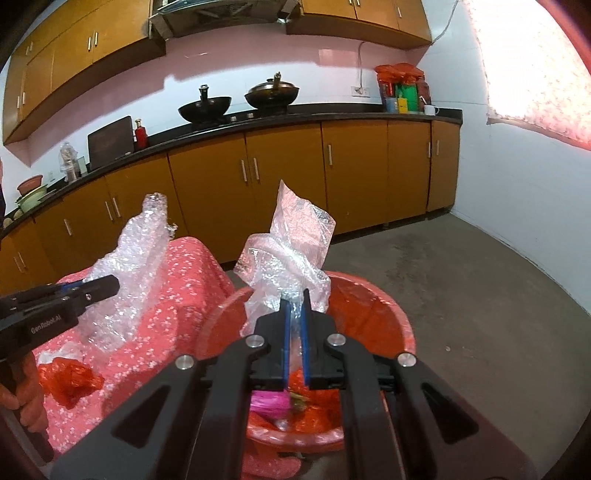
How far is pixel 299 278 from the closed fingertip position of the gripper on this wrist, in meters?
0.016

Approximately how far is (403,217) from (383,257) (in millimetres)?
412

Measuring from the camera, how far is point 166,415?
0.041 m

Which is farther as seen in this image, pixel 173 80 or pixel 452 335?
pixel 173 80

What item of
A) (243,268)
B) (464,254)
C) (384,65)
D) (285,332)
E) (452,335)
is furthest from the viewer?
(384,65)

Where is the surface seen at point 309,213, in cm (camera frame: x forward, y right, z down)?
(15.9, 1.0, -2.0)

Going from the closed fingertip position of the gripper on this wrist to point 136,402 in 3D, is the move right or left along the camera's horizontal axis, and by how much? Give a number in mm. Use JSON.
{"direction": "left", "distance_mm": 48}

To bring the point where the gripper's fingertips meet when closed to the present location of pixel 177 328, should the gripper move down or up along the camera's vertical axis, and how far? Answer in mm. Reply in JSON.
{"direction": "down", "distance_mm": 92}

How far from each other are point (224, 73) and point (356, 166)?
111.0 cm

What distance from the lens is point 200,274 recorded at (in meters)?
0.433

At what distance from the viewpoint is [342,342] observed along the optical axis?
3.02 inches

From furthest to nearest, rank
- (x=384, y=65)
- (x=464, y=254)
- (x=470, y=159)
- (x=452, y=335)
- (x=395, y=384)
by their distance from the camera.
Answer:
(x=384, y=65) > (x=470, y=159) > (x=464, y=254) > (x=452, y=335) > (x=395, y=384)

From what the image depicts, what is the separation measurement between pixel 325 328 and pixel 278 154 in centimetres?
105.5

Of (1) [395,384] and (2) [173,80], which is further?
(2) [173,80]

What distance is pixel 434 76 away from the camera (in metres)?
1.206

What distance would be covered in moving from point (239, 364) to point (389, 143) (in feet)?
4.474

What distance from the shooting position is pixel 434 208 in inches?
57.55

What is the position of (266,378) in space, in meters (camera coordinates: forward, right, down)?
(0.064, -0.009, 0.044)

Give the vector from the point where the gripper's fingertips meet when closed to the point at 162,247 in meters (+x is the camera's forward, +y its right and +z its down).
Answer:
(0.052, -0.120, -0.031)

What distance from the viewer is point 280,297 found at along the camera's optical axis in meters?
0.121

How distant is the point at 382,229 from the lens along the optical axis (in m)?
1.451

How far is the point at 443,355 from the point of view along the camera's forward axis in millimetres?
628

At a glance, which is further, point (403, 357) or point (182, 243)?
point (182, 243)

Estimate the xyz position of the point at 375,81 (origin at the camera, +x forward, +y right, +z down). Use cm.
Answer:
(145.3, 67.5, -132.7)

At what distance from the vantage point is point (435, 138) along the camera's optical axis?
1190 mm

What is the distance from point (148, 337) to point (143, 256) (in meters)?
0.192
